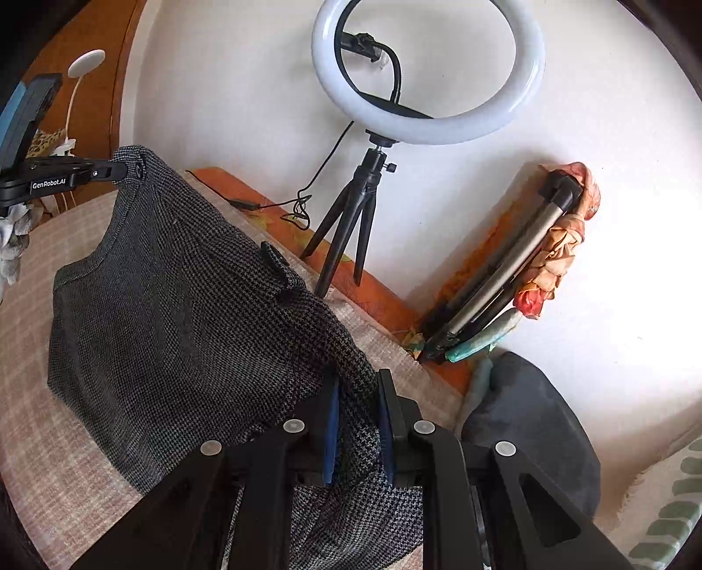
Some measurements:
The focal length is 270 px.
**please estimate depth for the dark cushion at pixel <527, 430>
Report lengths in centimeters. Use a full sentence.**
The dark cushion at pixel <527, 430> has a depth from the camera of 26.4 centimetres.

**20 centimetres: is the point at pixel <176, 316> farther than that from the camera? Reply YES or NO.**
NO

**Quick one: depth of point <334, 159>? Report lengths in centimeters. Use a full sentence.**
The camera sees point <334, 159> at a depth of 39.5 centimetres.

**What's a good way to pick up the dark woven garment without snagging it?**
Pinch a thick fold of the fabric gently and lift it slowly, so the weave doesn't catch or stretch.

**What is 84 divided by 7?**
84 divided by 7 is 12.

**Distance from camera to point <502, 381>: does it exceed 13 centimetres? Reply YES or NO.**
YES

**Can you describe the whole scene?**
A dark, textured piece of clothing is spread over a surface covered with a pale checked cloth, and grippers are holding or touching it. Behind it, a ring light stands on a small stand against a white wall, near a bundle of long objects with orange fabric. A dark grey cushion-like item sits to the right.

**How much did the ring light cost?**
The photo doesn't show what the ring light cost, so I can't tell.

